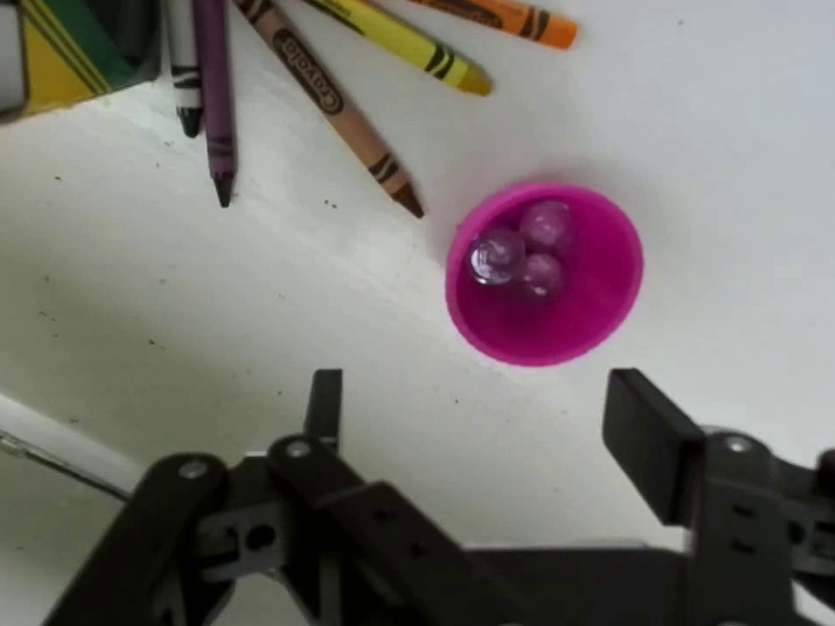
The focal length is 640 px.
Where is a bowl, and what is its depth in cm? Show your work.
Pixel: (596, 292)
Opposite edges: (538, 366), (550, 183)
Span in pixels = √((550 - 538)² + (366 - 183)²) = 183 px
Real span ≈ 5.6 cm
Depth = focal length · real span / span in pixels = 640 · 5.6 / 183 = 19.6 cm
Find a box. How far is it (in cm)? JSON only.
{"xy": [62, 51], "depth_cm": 13.4}
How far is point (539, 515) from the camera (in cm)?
27.5
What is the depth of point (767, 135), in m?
0.20
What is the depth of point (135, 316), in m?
0.24
